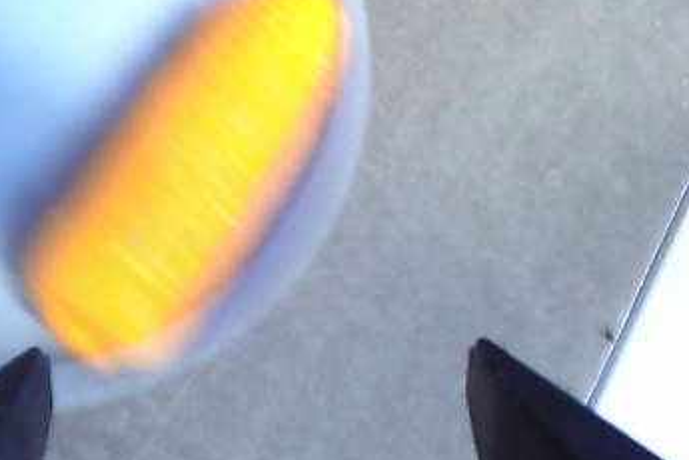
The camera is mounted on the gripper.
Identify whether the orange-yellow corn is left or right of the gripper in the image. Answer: left
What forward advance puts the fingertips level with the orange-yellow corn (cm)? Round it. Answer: 15 cm
